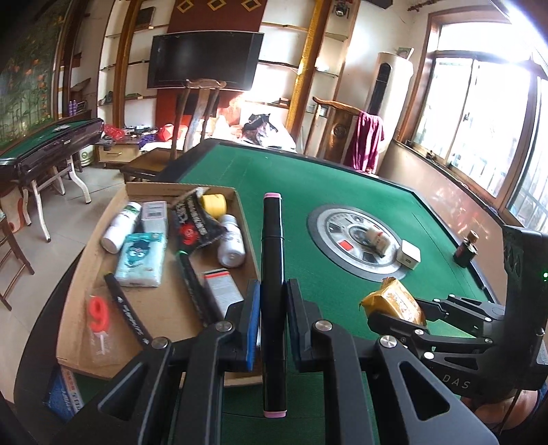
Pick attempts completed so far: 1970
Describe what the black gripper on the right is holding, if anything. A small yellowish-orange item
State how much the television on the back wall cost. Can't tell from the photo
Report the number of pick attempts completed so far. 1970 pick attempts
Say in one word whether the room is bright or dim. Bright
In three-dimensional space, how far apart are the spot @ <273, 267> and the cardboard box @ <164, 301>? about 14.9 cm
